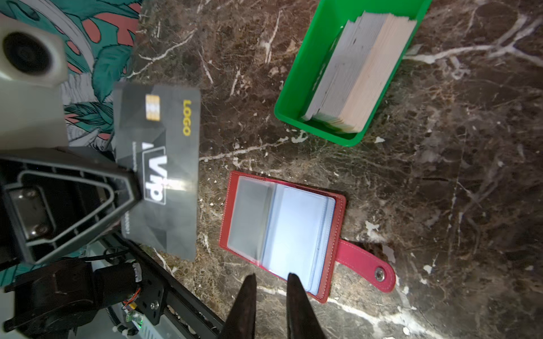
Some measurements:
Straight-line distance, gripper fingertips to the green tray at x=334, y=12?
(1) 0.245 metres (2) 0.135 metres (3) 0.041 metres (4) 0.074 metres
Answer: (1) 0.245 metres
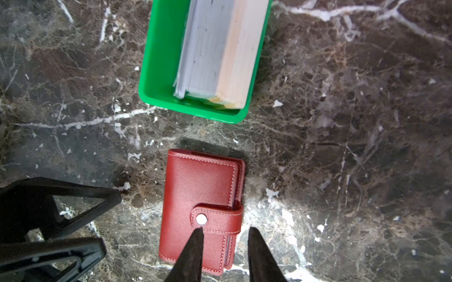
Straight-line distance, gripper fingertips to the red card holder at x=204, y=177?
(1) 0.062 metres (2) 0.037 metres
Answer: (1) 0.062 metres
